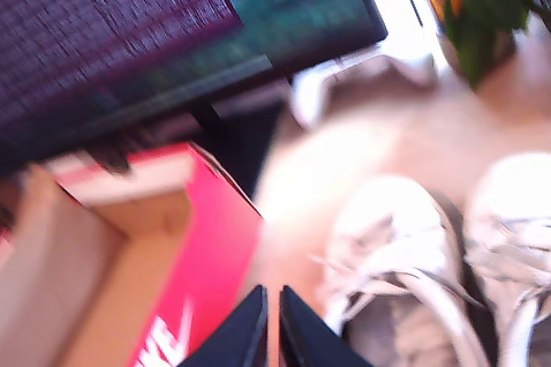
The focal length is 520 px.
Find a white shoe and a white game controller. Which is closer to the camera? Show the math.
White shoe: pixel (393, 289), depth ≈ 27.2 cm
White game controller: pixel (407, 54), depth ≈ 50.2 cm
Compare the depths: 27.2 < 50.2
Closer to the camera: white shoe
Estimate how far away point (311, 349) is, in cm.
9.6
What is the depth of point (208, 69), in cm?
46.1
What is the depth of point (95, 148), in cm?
56.3
